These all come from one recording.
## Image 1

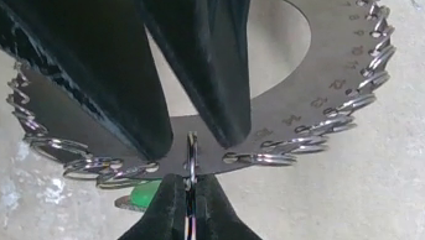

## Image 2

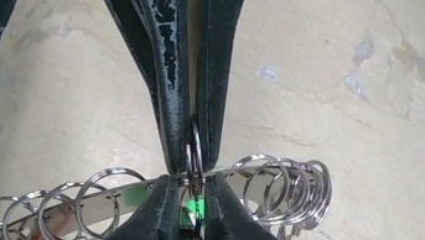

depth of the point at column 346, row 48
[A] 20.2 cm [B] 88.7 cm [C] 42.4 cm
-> C
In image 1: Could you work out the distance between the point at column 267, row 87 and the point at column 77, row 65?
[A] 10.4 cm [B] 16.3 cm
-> B
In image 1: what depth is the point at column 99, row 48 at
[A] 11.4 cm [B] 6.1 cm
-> A
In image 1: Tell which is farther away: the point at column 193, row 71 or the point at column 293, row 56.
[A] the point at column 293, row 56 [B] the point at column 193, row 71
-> A
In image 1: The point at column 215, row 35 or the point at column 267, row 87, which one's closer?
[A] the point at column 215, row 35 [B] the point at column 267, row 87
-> A
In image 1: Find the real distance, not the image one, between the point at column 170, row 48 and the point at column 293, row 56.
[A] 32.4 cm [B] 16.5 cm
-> B
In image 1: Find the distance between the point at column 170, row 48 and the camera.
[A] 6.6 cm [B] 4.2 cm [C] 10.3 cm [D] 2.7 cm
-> C
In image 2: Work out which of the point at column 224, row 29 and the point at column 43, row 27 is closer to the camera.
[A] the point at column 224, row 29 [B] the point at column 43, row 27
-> A
